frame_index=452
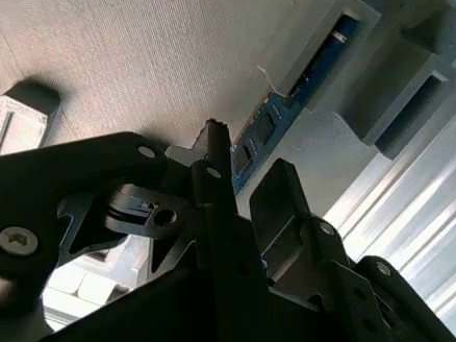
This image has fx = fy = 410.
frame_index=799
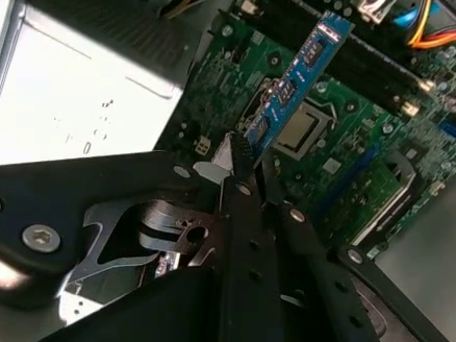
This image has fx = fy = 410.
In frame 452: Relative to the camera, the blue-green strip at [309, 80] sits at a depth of 13.3 centimetres.
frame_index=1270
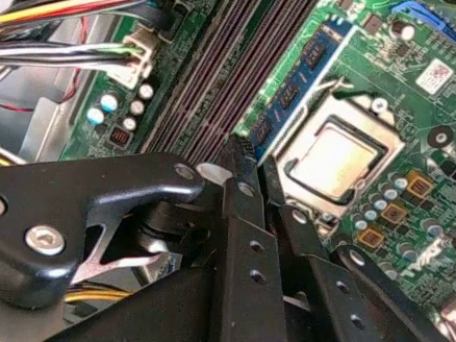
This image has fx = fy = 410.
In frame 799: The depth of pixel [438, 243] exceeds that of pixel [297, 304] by 26.1 centimetres.
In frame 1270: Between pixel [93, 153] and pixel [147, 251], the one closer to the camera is pixel [147, 251].
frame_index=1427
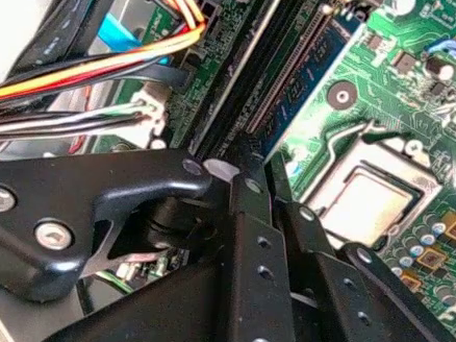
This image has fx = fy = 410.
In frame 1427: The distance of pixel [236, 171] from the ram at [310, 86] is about 4.7 centimetres.
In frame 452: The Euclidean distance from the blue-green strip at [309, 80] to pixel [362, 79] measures 3.5 centimetres.
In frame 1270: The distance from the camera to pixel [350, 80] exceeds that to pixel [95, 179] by 9.7 centimetres.
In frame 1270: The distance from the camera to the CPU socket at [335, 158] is 20.3 centimetres.
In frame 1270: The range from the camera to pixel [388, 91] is 19.3 centimetres.
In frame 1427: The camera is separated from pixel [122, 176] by 9.9 centimetres.
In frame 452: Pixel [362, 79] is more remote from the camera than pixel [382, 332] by 7.1 centimetres.
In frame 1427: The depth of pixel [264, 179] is 13.9 centimetres.
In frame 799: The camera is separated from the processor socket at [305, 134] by 35.3 centimetres.
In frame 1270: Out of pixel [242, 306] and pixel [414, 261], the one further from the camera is pixel [414, 261].
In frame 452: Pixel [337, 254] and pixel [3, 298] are 8.4 centimetres apart.
